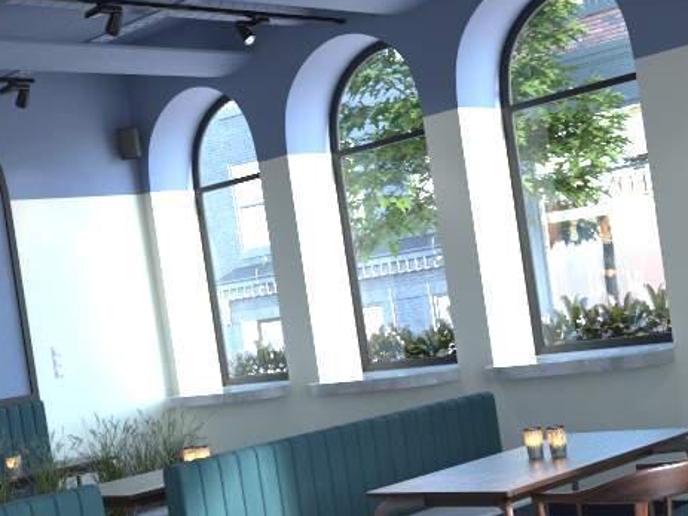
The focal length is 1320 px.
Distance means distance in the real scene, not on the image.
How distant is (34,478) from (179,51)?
10.7 ft

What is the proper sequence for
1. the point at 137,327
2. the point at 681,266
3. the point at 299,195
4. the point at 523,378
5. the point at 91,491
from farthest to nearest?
the point at 137,327 > the point at 299,195 > the point at 523,378 > the point at 681,266 > the point at 91,491

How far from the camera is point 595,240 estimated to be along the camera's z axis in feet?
28.3

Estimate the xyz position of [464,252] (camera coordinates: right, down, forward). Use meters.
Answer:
(0.79, -0.04, 8.71)

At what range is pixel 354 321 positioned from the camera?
1003 cm

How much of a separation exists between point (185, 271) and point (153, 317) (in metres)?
0.48

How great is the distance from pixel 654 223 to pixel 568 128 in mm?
872

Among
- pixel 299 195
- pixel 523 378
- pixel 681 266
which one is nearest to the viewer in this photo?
pixel 681 266

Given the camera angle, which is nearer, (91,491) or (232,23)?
(91,491)

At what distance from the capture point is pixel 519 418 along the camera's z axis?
8.50m

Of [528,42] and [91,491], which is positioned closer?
[91,491]

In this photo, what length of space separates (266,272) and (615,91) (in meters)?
3.43

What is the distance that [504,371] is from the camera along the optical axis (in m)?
8.18

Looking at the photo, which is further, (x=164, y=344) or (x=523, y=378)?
(x=164, y=344)

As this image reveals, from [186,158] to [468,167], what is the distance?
3258 mm

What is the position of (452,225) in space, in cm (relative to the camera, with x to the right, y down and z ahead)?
(71, -21, 876)

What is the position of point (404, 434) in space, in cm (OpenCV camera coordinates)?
(30, 87, 643)

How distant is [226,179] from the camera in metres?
10.9

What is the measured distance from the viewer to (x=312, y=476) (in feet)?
19.5

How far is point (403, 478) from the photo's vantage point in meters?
6.38

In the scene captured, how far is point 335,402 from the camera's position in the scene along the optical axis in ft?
31.5

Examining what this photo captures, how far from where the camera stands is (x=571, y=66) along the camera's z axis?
8.66 m

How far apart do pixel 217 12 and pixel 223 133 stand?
259cm
